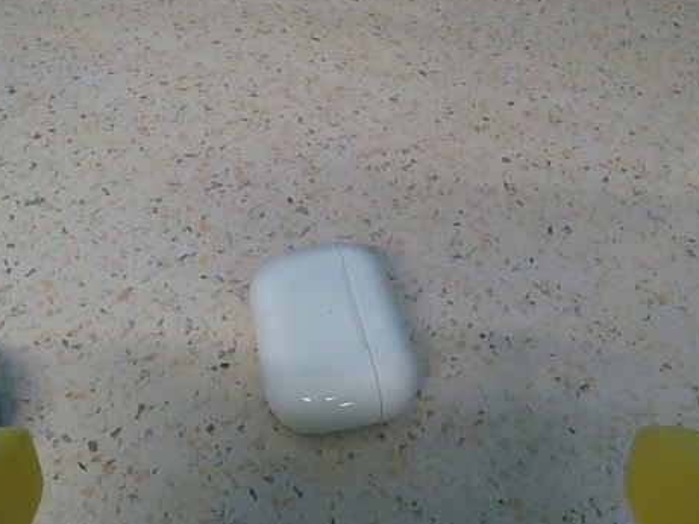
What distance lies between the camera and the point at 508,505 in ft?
0.54

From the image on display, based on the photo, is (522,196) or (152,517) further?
(522,196)

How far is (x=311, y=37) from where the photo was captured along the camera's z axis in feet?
0.98

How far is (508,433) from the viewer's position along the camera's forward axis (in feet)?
0.58

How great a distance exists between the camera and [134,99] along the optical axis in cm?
25.9

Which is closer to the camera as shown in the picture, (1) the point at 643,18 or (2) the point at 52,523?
(2) the point at 52,523

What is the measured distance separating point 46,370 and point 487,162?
182mm

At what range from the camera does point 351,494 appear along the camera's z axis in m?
0.16

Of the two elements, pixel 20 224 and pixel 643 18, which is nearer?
pixel 20 224

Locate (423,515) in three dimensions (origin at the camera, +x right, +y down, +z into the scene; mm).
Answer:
(20, 68, 162)

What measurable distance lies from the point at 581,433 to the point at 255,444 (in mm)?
96

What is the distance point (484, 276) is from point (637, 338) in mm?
53

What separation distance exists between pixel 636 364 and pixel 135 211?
7.16 inches

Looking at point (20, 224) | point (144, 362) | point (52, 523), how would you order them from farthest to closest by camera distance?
point (20, 224), point (144, 362), point (52, 523)

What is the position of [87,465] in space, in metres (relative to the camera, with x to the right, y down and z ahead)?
(-0.073, 0.056, 0.163)

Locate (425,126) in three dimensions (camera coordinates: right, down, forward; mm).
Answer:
(33, -60, 261)

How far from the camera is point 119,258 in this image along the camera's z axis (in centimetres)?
20.6

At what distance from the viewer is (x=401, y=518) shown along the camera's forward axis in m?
0.16

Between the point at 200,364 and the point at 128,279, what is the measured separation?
0.140 ft

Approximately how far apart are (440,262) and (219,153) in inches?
3.96

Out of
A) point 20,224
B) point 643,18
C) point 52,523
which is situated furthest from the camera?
point 643,18

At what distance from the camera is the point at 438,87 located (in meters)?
0.28

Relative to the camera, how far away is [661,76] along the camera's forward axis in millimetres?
297
